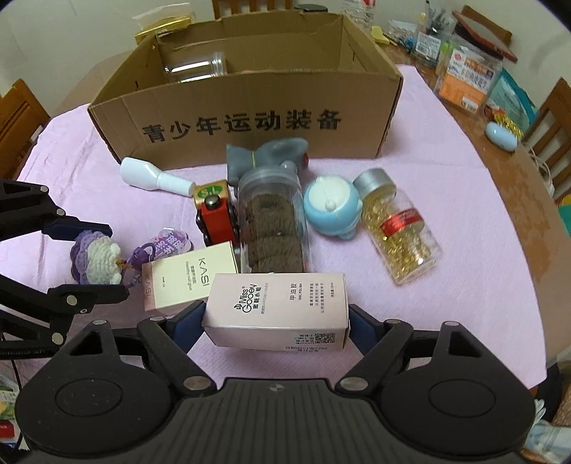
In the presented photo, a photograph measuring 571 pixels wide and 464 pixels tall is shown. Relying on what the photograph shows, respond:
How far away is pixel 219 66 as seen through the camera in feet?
1.025

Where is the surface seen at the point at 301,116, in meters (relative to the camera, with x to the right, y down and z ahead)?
(0.023, -0.115, 0.218)

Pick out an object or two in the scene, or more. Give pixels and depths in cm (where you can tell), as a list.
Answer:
- clear jar [196, 68]
- pink Miss Gooey box [278, 311]: 12.7 cm
- blue round toy [332, 207]: 18.5 cm

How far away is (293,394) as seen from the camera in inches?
2.03

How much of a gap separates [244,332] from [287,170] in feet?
0.443

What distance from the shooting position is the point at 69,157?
30.4 cm

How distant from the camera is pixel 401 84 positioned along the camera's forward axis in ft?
0.591

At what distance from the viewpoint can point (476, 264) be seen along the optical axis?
20.8 centimetres

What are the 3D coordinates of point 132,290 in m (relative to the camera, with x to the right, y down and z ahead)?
(-0.128, 0.041, 0.212)

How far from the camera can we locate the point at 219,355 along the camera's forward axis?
187 millimetres

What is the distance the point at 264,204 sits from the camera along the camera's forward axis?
0.198 m

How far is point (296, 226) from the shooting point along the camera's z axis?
7.63 inches

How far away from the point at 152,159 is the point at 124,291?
0.531 feet

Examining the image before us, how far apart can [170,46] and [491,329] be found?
547 mm

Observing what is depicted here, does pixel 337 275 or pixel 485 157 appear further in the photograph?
pixel 485 157

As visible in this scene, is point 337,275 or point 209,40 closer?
point 337,275

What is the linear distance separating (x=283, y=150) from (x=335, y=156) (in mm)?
81

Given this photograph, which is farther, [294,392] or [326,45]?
[326,45]
